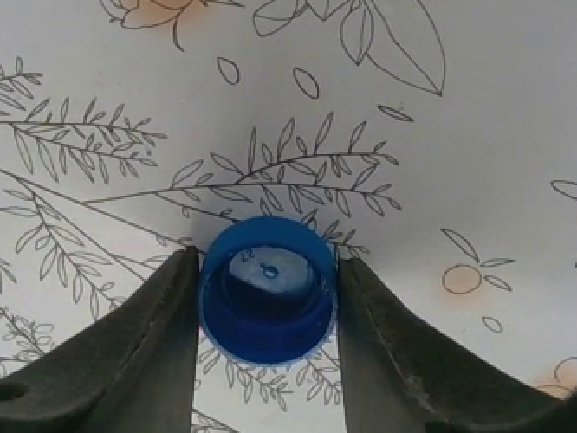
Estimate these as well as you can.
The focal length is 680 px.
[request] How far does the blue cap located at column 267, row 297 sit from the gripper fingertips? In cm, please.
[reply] 1.0 cm
